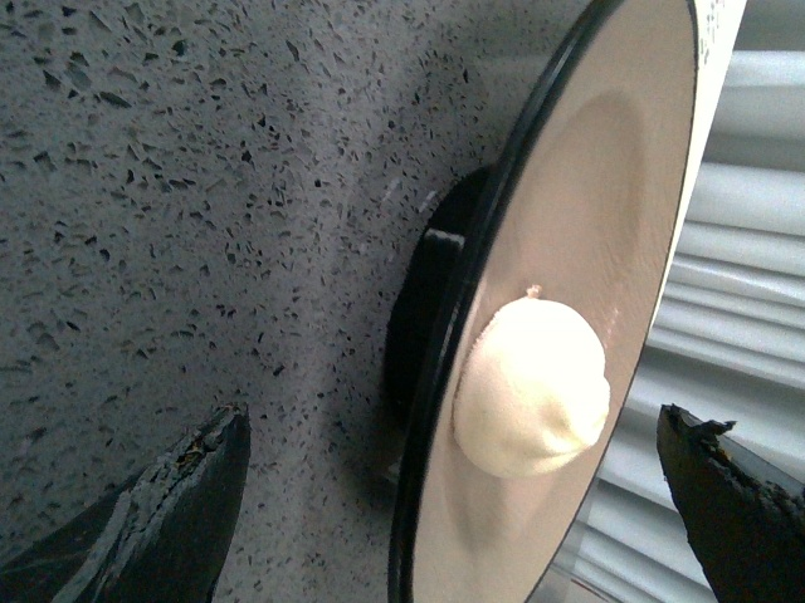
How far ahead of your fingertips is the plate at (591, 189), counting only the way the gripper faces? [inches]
Around 4.8in.
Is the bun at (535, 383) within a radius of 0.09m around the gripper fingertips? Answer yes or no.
Yes.
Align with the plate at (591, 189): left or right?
Right.
